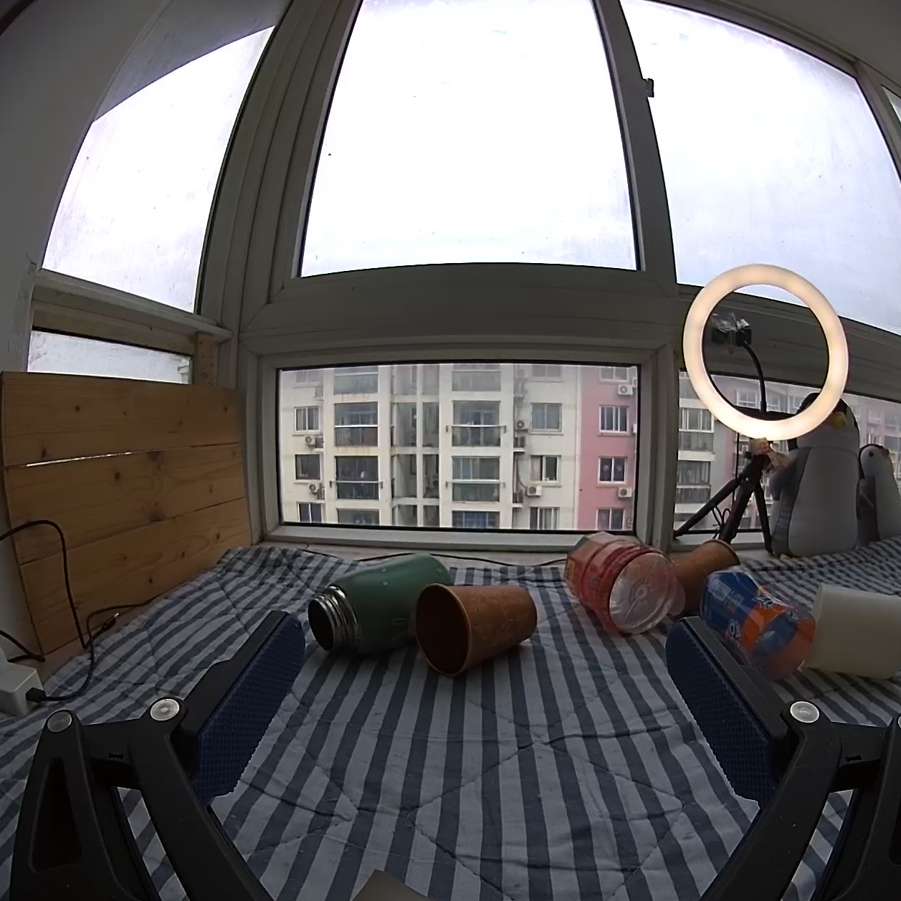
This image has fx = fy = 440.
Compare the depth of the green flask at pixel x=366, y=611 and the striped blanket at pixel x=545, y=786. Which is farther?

green flask

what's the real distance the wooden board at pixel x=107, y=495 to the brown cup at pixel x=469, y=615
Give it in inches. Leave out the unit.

16.7

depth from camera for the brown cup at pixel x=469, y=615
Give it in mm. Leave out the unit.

307

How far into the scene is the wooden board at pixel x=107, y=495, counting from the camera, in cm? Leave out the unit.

35.9

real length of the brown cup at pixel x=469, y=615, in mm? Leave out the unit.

98

